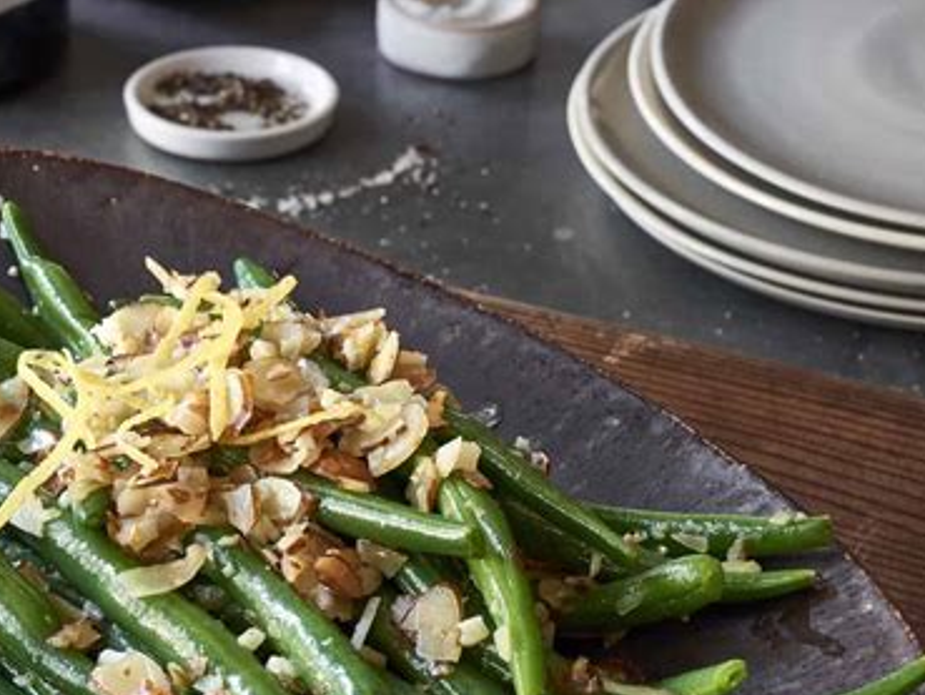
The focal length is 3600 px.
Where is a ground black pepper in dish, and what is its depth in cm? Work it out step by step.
Position in the image: (224, 101)
Endpoints: (149, 96), (304, 106)
Span in the image = √((304 − 149)² + (106 − 96)²) = 155 px
Physical span ≈ 4.7 cm
Depth = focal length × physical span ÷ span in the image = 3600 × 4.7 ÷ 155 = 109.2 cm
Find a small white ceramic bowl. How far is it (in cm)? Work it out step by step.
Position in the image: (239, 139)
Endpoints: (126, 106), (337, 101)
Span in the image = √((337 − 126)² + (106 − 101)²) = 211 px
Physical span ≈ 6.3 cm
Depth = focal length × physical span ÷ span in the image = 3600 × 6.3 ÷ 211 = 107.5 cm
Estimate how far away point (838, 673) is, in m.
0.779
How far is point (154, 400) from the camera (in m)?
0.784
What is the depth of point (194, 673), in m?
0.760
